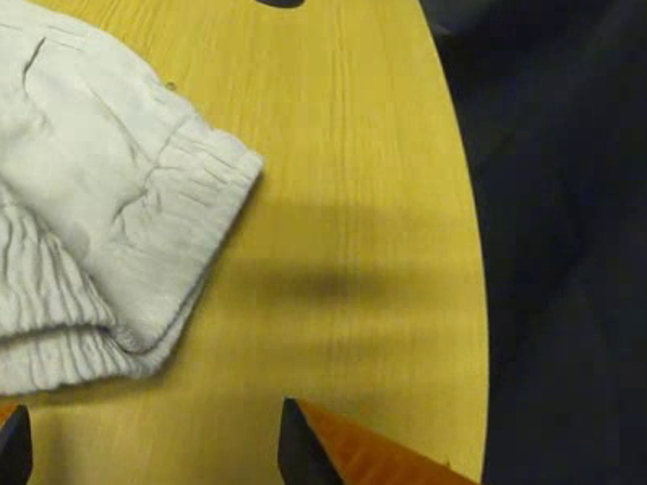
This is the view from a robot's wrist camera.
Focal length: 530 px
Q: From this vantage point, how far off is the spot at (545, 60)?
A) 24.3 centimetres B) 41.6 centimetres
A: B) 41.6 centimetres
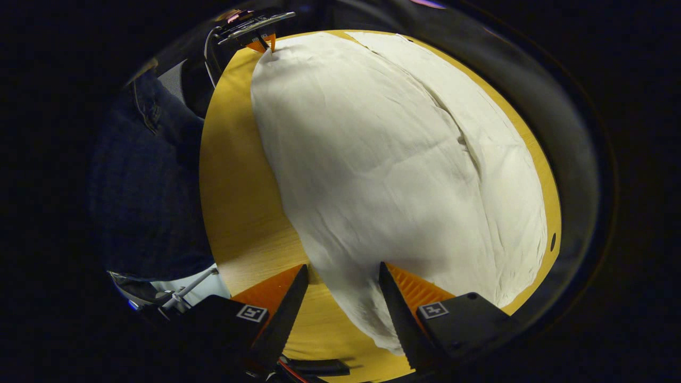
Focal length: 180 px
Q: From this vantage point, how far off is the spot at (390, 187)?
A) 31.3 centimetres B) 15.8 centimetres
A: B) 15.8 centimetres
